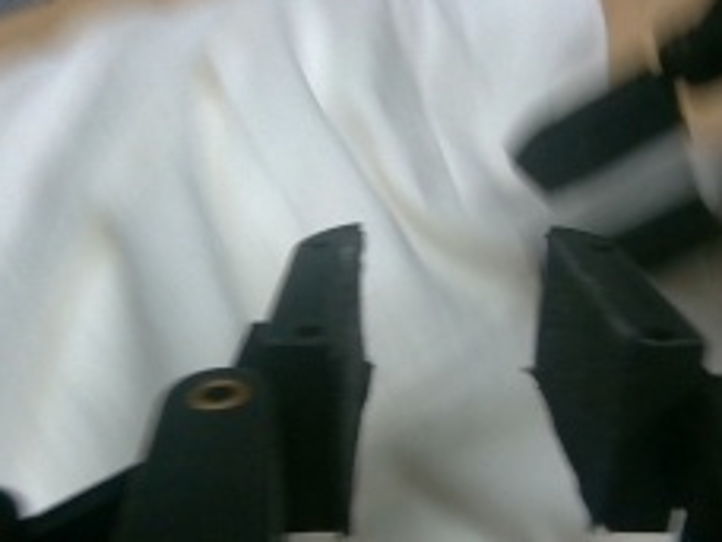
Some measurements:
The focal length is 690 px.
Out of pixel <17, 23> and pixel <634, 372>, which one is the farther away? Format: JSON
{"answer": "pixel <17, 23>"}
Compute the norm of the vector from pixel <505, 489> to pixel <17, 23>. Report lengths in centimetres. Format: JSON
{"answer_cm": 40.0}
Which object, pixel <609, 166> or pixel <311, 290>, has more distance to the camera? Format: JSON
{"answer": "pixel <609, 166>"}
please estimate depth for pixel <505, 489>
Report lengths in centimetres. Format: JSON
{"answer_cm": 19.5}
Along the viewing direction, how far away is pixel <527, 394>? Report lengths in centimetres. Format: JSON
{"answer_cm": 21.6}
